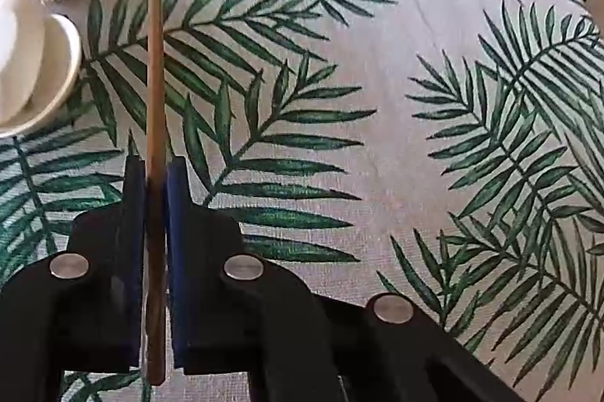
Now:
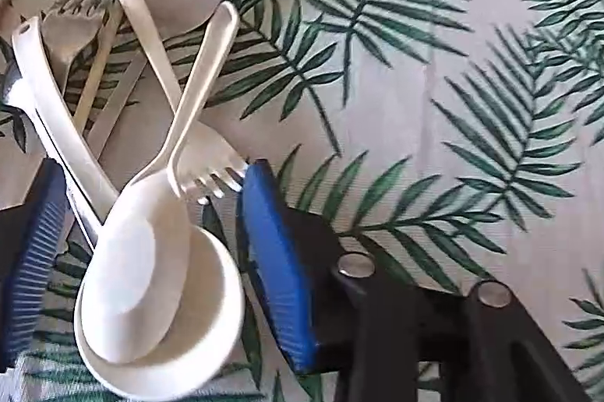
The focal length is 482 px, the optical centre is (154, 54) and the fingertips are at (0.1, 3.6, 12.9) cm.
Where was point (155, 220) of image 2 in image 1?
[16, 9]
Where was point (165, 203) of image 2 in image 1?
out of view
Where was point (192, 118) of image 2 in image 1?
out of view
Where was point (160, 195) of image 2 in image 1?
out of view
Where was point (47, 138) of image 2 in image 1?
out of view
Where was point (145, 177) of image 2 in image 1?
out of view
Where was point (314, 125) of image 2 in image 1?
out of view
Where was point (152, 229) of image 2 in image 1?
[14, 15]
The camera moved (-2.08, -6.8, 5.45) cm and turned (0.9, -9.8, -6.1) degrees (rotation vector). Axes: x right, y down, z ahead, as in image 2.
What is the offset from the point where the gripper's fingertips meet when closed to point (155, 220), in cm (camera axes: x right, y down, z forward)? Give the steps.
Same point in image 1: (16, 9)
Lens distortion: small
Without the rotation = (16, 9) rotated by (-0.9, 9.8, 6.1) degrees = (107, 8)
Parallax in y = 8 − 220 = -212 px
Pixels from centre = 8 − 54 = -46 px
Depth = (focal length × move down − pixels from centre × move ahead) ÷ parallax = (482 × (-6.8) − (-46) × 5.45) ÷ (-212) = (-3277.6 − (-250.7)) ÷ (-212) = -3026.9 ÷ (-212) = 14.3 cm
Right of the camera ≈ 0.0 cm
Down from the camera ≈ 5.1 cm
From the fingertips = (right, down, depth) − fingertips = (0.0, 5.1, 14.3) − (0.1, 3.6, 12.9) = (-0.1, 1.5, 1.4) cm
Would the fingertips close on that exact spot? maybe
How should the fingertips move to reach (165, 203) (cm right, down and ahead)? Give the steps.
Same point in image 1: out of view, so can't triangulate
Estimated depth ≈ 14.1 cm
Right of the camera = (x − centre x) × depth ÷ focal length = (165 − 154) × 14.1 ÷ 482 = 0.3 cm
Down from the camera = (y − centre y) × depth ÷ focal length = (203 − 54) × 14.1 ÷ 482 = 4.4 cm
From the fingertips = (right, down, depth) − fingertips = (0.3, 4.4, 14.1) − (0.1, 3.6, 12.9) = (0.2, 0.8, 1.2) cm
Would the fingertips close on that exact spot? maybe
